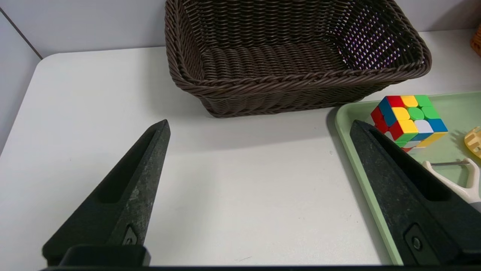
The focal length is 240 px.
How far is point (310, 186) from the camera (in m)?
0.291
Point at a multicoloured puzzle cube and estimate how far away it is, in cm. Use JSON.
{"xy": [404, 117], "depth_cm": 28.0}
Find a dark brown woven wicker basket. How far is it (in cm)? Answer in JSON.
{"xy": [269, 57], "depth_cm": 39.2}
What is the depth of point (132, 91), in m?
0.358
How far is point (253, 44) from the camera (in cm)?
40.4
